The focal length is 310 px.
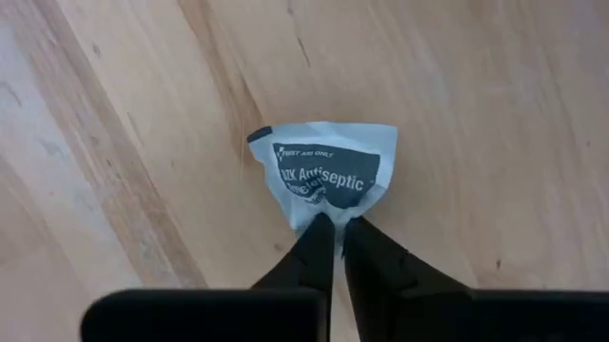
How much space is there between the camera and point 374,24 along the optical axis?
0.321ft

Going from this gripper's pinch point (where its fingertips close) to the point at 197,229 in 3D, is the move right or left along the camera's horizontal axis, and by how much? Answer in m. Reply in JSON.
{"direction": "left", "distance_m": 0.050}

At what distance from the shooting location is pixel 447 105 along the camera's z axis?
3.95 inches

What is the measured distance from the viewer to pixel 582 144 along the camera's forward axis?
10.0 cm

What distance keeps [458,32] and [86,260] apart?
15.5cm

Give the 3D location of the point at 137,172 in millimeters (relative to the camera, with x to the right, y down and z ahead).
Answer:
(-60, 0, 110)

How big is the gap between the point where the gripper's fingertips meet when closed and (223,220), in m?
0.040

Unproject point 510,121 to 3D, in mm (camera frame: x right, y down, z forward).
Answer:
(67, -16, 100)

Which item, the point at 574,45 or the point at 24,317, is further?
the point at 24,317

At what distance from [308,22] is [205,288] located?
10.1cm

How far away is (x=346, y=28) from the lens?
98 mm

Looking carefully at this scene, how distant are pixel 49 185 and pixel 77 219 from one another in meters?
0.016

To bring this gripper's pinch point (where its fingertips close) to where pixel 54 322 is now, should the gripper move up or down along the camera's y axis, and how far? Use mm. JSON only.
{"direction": "down", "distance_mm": 42}

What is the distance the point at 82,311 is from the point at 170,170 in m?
0.069

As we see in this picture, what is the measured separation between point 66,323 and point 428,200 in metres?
0.147

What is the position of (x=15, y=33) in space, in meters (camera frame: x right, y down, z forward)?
(-0.099, -0.047, 0.104)

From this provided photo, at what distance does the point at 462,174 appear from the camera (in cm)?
10.3

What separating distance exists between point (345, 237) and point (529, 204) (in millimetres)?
66

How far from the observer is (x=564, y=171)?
10.1 cm

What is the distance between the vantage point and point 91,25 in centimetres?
10.3

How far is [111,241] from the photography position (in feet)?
0.375

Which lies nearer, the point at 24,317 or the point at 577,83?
the point at 577,83

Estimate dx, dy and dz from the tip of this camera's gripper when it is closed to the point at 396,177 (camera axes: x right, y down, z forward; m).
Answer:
(0.020, -0.016, -0.004)

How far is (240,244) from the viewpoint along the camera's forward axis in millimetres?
112
